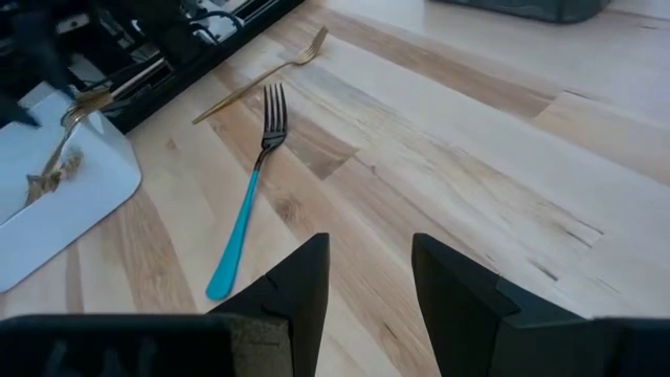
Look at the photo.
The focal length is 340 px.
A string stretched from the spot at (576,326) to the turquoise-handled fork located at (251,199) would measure 10.6 inches.
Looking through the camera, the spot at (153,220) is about 12.5 inches away.
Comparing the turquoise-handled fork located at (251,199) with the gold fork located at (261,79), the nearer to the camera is the turquoise-handled fork.
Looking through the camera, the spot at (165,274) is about 10.8 inches away.
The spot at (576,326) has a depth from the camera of 1.6 inches.
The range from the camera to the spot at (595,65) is 9.6 inches.
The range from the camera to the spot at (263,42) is 17.8 inches.
